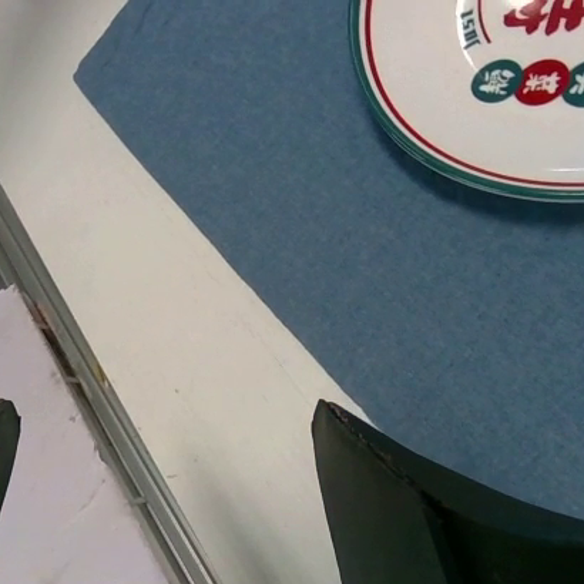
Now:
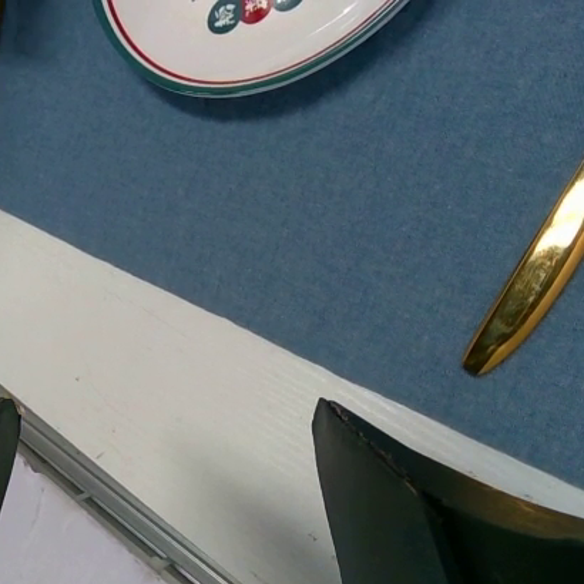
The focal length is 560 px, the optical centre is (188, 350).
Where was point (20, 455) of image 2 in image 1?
[92, 436]
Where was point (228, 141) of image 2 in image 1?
[442, 225]
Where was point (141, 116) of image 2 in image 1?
[351, 152]
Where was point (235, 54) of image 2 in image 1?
[492, 134]
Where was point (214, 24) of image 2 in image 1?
[479, 87]
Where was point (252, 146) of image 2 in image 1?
[468, 242]
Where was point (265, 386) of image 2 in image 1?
hidden
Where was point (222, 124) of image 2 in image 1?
[442, 203]
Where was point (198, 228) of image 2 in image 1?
[369, 303]
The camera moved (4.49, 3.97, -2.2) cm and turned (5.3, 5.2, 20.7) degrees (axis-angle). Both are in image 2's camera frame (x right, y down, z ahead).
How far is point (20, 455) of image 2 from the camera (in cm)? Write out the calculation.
In image 1: (92, 436)
Lens distortion: small
With the camera's turn undone = (92, 436) rotated by (-5.3, -5.2, -20.7) degrees = (85, 530)
Disparity in y = 530 - 455 = 75 px
Pixels from centre = 530 - 350 = 180 px
Depth = (focal length · move down - pixels from centre · move ahead) / disparity = (560 · 3.97 - 180 · (-2.2)) / 75 = (2223.2 - (-396)) / 75 = 2619.2 / 75 = 34.9 cm
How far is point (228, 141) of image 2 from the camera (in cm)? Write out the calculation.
In image 1: (442, 225)
Lens distortion: small
With the camera's turn undone = (442, 225) rotated by (-5.3, -5.2, -20.7) degrees = (332, 212)
Disparity in x = 332 - 228 = 104 px
Pixels from centre = 332 - 188 = 144 px
Depth = (focal length · move right - pixels from centre · move ahead) / disparity = (560 · 4.49 - 144 · (-2.2)) / 104 = (2514.4 - (-316.8)) / 104 = 2831.2 / 104 = 27.2 cm
